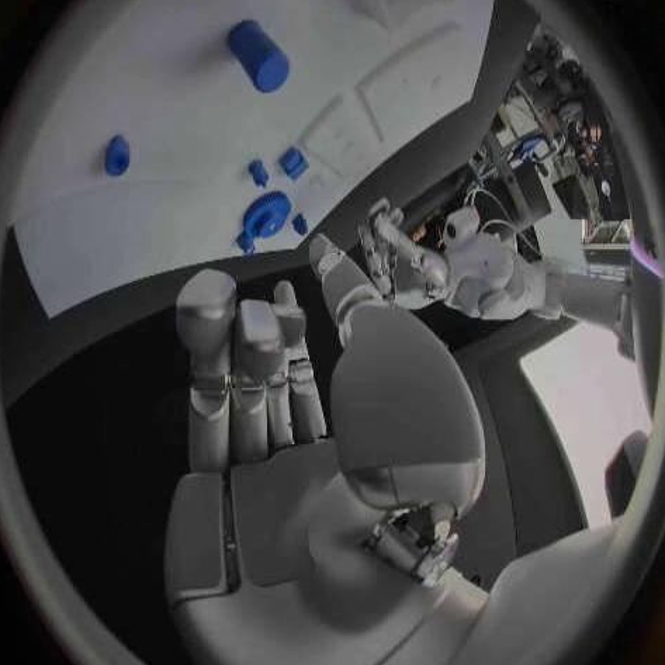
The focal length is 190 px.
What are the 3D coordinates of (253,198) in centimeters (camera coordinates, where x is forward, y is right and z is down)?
(17.2, -8.3, -11.4)

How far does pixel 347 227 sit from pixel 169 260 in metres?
0.433

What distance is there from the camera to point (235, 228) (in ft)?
0.632

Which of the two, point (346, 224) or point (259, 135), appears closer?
point (259, 135)

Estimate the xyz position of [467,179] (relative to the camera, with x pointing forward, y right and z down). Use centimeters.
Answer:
(92.9, 91.8, -82.3)

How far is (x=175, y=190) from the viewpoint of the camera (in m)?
0.096

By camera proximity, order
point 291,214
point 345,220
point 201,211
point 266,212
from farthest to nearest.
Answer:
point 345,220 → point 291,214 → point 266,212 → point 201,211

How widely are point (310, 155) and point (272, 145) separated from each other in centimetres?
5.0

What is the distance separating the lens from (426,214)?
55.54 inches

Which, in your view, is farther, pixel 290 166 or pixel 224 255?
pixel 224 255

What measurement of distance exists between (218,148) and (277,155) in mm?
60

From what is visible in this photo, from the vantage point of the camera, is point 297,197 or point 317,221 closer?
point 297,197

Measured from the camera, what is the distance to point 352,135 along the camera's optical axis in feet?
0.515

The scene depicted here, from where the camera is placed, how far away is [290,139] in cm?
13.2

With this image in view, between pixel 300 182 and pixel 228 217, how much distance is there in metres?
0.089

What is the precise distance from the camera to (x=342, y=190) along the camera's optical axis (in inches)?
10.60

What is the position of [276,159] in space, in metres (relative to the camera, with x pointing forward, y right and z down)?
(0.143, -0.051, -0.129)

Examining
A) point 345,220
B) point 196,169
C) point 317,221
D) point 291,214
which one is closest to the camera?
point 196,169

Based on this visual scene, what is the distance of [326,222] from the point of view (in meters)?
0.381

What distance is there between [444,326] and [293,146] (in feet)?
10.666

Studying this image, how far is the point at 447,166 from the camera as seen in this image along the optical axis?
1.366 feet

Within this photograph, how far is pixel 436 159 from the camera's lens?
34.6 centimetres

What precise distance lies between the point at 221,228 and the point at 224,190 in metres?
0.049
